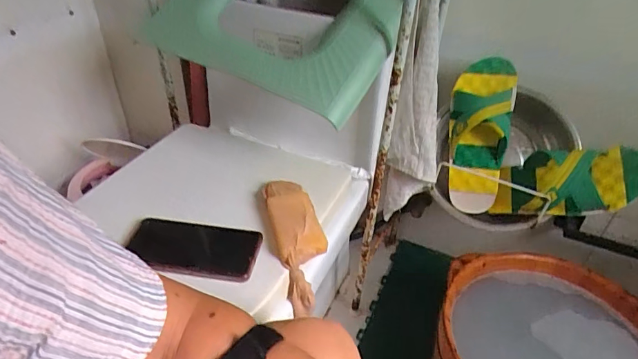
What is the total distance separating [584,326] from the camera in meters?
0.710

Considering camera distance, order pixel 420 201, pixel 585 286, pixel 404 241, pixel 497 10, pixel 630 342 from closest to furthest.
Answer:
pixel 630 342 < pixel 585 286 < pixel 497 10 < pixel 420 201 < pixel 404 241

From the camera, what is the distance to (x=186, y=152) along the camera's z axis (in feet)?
2.413

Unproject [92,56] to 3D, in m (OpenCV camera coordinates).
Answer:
(-0.455, -0.246, 0.873)

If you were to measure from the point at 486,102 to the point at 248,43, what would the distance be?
0.416m

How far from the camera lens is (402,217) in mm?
1084

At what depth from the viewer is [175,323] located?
288mm

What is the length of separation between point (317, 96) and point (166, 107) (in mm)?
402

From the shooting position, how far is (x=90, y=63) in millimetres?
875

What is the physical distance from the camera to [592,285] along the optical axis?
757 millimetres

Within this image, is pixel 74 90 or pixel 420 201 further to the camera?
pixel 420 201

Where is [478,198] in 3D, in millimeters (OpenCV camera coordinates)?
(286, 34, 781)

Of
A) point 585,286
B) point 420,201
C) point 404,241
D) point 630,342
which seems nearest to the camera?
point 630,342

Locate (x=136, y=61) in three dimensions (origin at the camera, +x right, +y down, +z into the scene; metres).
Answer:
(-0.358, -0.232, 0.853)

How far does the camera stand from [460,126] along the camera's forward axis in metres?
0.742

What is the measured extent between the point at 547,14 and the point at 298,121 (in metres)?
0.538

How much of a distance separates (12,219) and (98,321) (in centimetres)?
7.3

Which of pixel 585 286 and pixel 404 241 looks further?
pixel 404 241

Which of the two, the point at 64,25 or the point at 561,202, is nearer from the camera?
the point at 561,202

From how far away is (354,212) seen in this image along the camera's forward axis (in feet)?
2.376

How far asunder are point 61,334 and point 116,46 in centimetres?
78.4

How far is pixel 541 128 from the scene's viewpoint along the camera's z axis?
30.32 inches

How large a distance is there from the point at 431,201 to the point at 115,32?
0.758m
